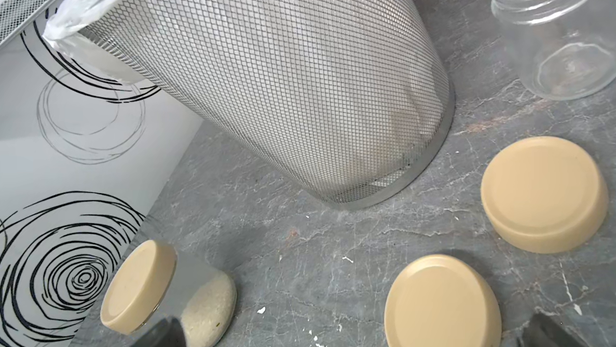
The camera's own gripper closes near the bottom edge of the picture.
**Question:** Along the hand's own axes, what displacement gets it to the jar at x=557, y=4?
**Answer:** right 136 millimeters, up 56 millimeters, forward 189 millimeters

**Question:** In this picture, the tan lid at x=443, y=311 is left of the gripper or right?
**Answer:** right

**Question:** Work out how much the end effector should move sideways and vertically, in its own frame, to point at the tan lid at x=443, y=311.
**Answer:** right 61 millimeters, down 127 millimeters

